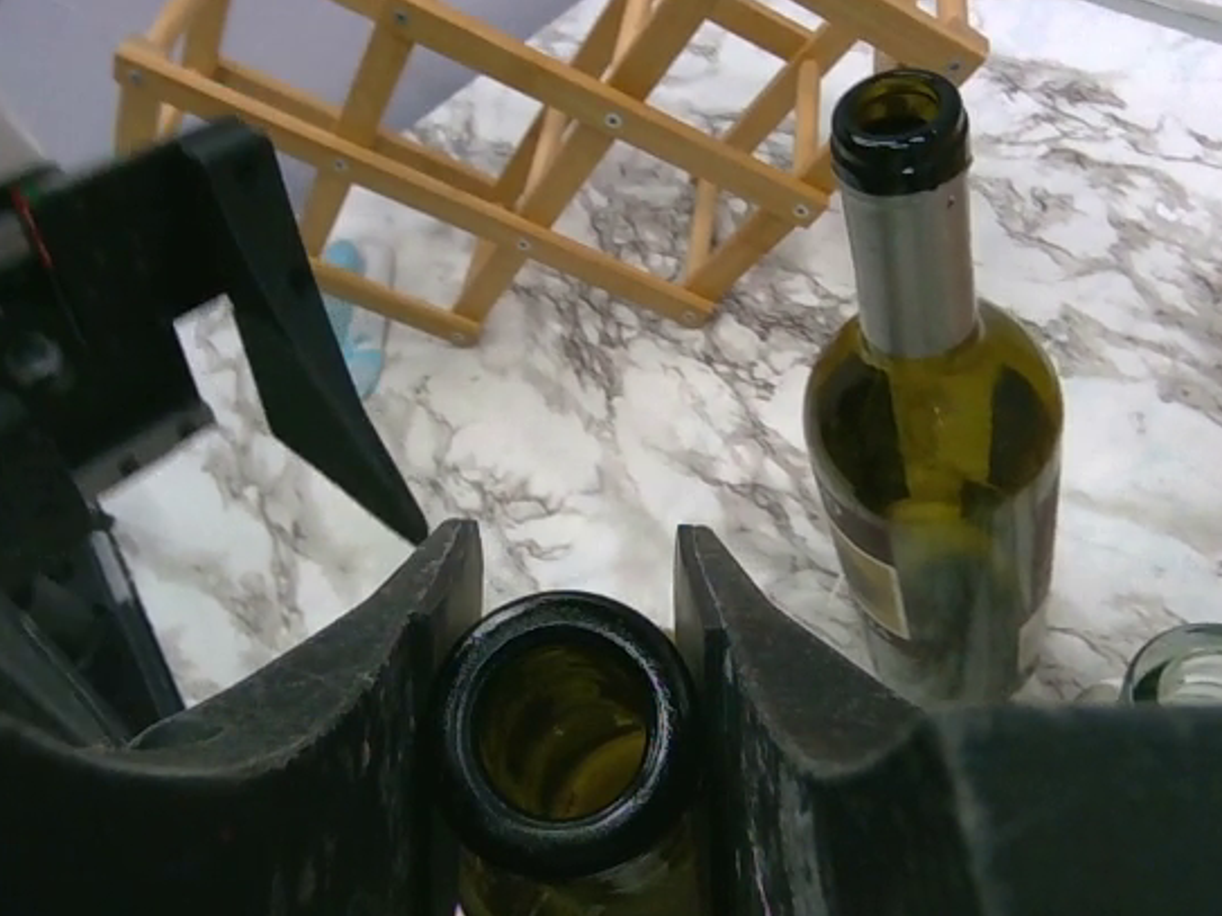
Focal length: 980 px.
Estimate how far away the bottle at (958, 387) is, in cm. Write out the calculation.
Physical size: about 6.8 cm
Edge pixels: (809, 387), (1058, 387)
Size in pixels = 1058 - 809 = 249 px
Depth = focal length * physical size / size in pixels = 980 * 6.8 / 249 = 26.8 cm
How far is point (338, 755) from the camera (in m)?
0.076
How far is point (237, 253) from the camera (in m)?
0.260
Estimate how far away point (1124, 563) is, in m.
0.422
